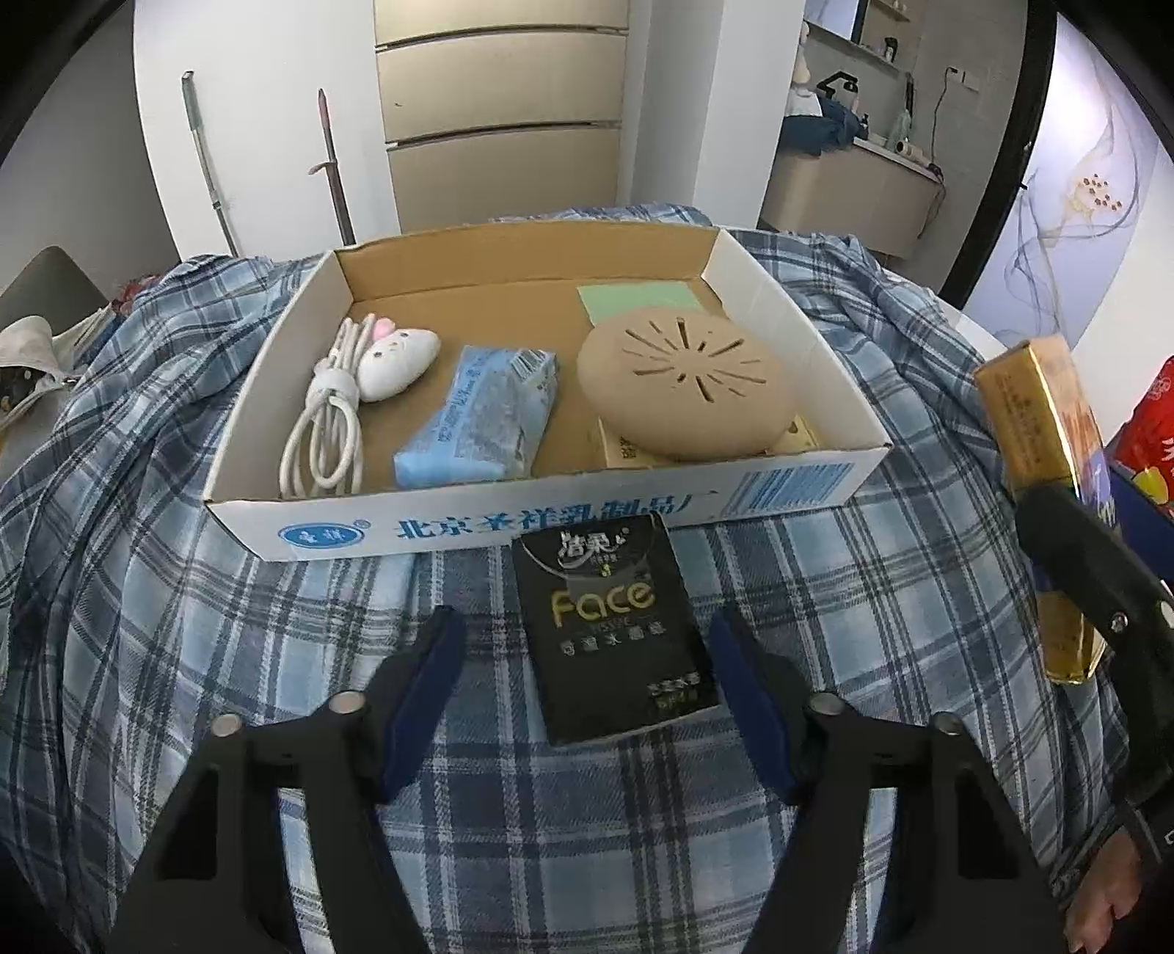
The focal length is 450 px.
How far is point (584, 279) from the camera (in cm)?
25.4
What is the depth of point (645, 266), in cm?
25.4
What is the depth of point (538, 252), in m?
0.237
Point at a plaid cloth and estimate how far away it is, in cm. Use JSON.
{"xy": [221, 624], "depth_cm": 12.3}
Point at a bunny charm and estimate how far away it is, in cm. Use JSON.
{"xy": [399, 363], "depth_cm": 17.4}
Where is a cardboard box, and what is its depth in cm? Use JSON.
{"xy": [800, 484], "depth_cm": 14.8}
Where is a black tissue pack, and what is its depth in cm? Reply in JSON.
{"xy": [613, 624], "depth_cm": 11.8}
